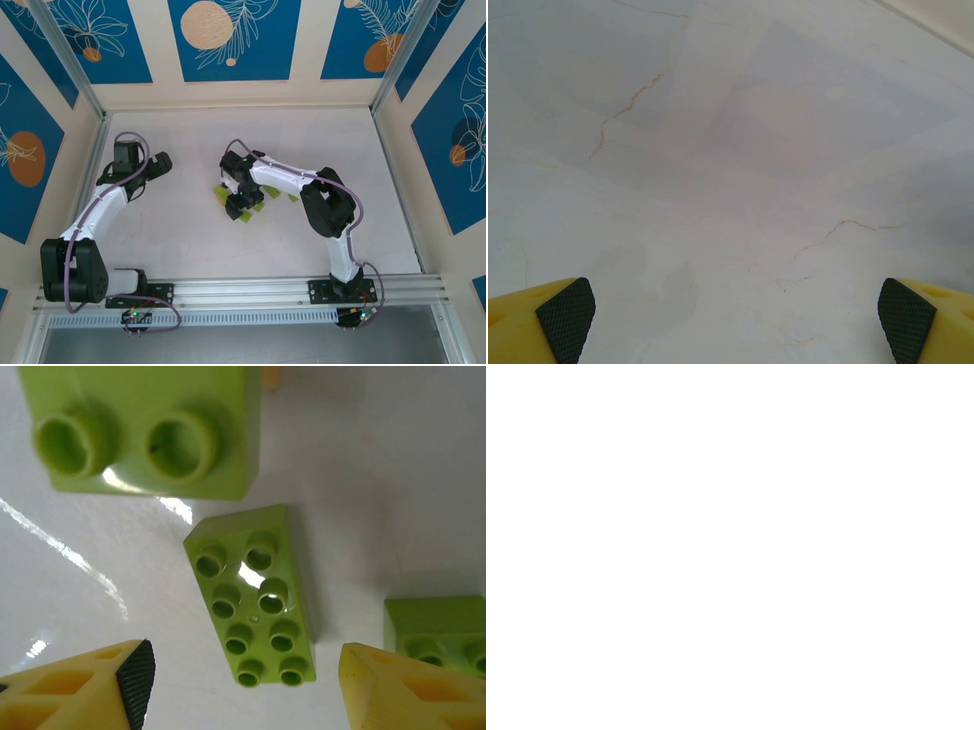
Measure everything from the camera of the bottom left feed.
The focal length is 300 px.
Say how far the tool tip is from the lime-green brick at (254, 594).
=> 19 millimeters
